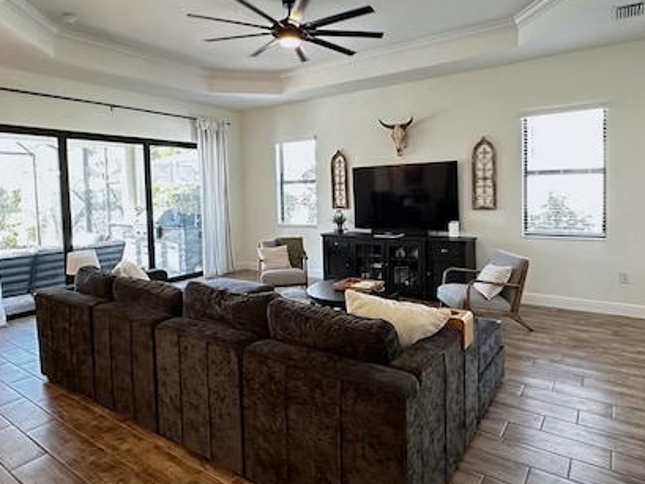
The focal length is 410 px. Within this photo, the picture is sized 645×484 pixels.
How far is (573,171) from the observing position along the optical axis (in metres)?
4.37

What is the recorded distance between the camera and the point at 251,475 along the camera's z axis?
216cm

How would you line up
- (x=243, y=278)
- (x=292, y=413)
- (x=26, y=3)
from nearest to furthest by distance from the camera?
(x=292, y=413) → (x=26, y=3) → (x=243, y=278)

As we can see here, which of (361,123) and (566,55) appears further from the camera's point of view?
(361,123)

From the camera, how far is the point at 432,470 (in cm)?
183

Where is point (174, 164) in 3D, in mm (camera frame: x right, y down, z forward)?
(-2293, -1256, 6530)

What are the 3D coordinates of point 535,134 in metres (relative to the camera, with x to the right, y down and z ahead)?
(2.57, -1.30, 4.55)

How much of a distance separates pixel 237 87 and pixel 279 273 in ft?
9.46

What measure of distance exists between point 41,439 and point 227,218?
15.4ft

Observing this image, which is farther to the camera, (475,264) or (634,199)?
(475,264)

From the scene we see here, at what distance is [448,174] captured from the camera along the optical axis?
5083 millimetres

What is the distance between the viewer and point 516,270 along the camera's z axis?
3.72 meters

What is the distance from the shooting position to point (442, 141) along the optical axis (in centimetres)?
516

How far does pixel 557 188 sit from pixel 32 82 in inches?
247

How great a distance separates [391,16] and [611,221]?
3.22m

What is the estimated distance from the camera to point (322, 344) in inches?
75.0

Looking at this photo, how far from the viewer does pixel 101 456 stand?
8.11 feet

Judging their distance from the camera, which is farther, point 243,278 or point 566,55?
point 243,278

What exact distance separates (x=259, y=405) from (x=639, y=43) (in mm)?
4874

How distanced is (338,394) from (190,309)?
1.15 meters

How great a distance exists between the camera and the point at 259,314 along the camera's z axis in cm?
220

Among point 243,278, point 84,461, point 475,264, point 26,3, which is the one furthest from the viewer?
point 243,278

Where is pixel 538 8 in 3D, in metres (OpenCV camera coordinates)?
(2.10, -2.26, 3.56)
